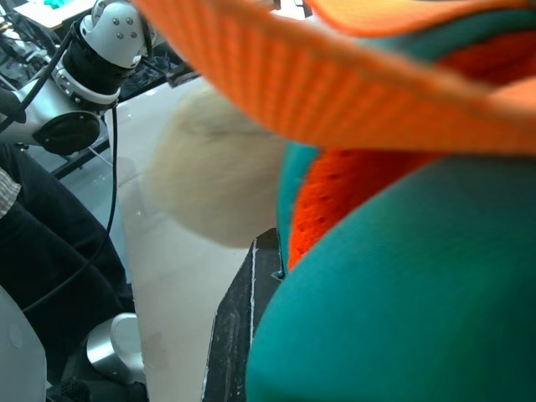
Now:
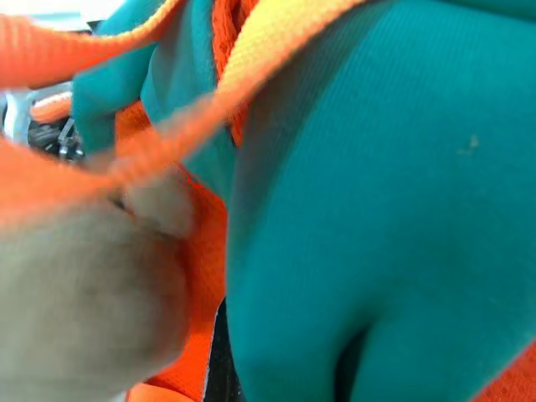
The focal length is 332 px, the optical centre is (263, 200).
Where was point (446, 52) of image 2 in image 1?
out of view
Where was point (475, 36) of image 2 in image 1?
out of view
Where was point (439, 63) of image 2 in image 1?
out of view
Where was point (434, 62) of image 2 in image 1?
out of view
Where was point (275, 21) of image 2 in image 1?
out of view
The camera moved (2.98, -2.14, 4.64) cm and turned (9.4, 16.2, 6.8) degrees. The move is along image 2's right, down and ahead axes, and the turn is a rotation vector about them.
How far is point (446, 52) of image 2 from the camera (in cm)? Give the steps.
In image 1: out of view, so can't triangulate
Estimated depth ≈ 6.4 cm
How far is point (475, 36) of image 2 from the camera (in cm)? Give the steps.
In image 1: out of view, so can't triangulate
Estimated depth ≈ 6.4 cm
